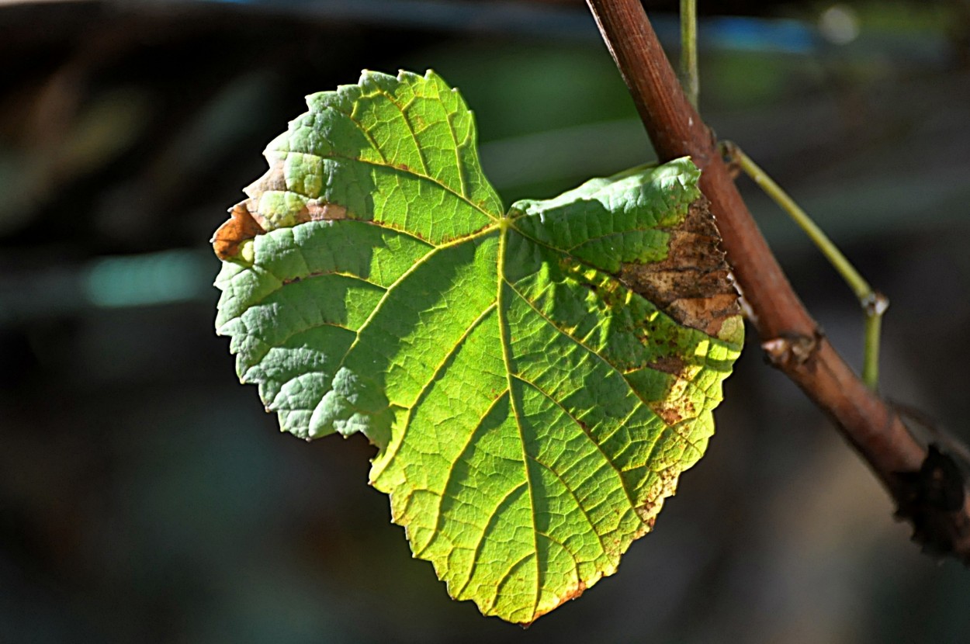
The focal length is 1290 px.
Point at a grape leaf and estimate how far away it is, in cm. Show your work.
Position in the image: (481, 336)
Edges: (268, 154), (667, 495)
Size in the image = √((667 − 268)² + (495 − 154)²) = 525 px
Real size ≈ 7.8 cm
Depth = focal length × real size / size in the image = 1290 × 7.8 / 525 = 19.2 cm
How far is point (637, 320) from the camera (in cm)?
19.0
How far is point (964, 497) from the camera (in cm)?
24.2
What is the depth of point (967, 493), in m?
0.243
